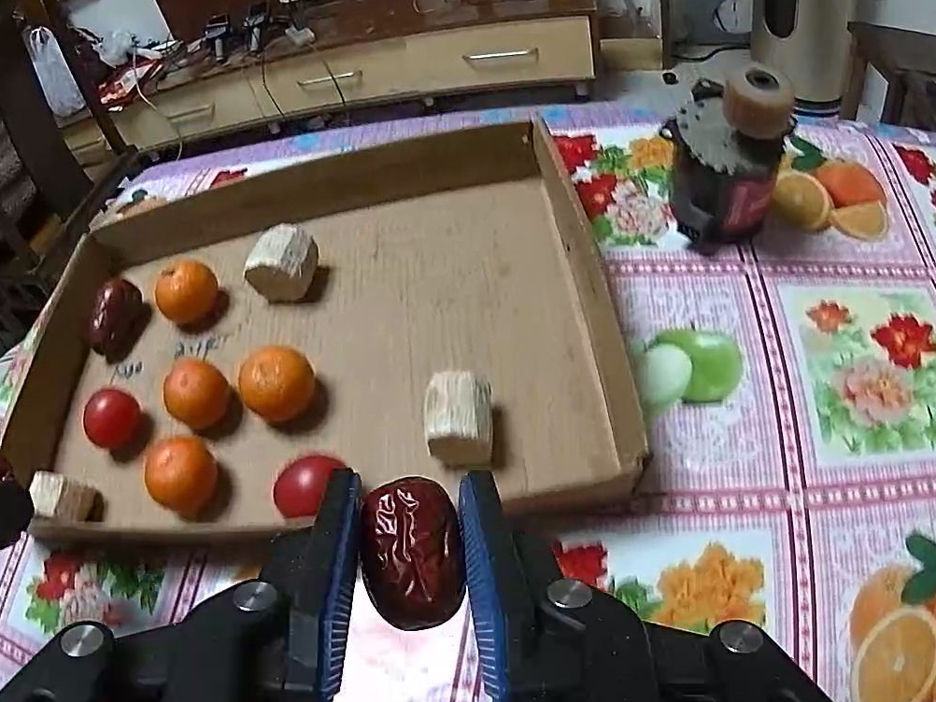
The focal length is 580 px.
### To make the tomato at [112, 414] bump the pale cut block at [460, 401] by a sideways shove, should the shove go rightward or leftward, as the camera sees it?
Rightward.

### To avoid crossing, the arm entering from the image's left edge should take which object, the tomato at [112, 414] or the pale cut block at [460, 401]?
The tomato.

